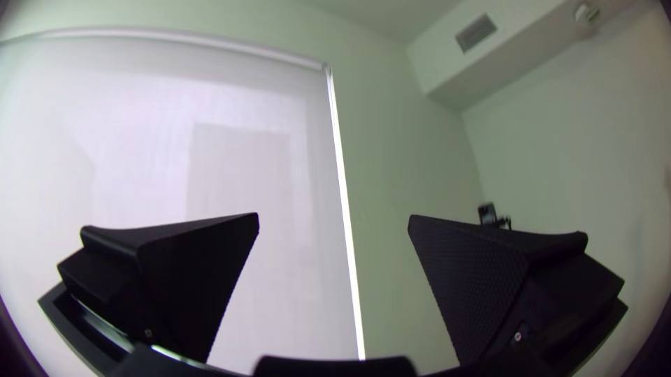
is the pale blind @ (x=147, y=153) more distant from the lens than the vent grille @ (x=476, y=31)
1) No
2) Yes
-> 1) No
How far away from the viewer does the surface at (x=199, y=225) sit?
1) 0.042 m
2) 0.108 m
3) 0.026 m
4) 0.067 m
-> 4) 0.067 m
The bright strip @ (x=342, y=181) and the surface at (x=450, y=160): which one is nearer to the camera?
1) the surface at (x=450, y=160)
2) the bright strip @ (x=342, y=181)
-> 2) the bright strip @ (x=342, y=181)
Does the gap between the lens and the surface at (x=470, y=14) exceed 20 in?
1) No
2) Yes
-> 2) Yes
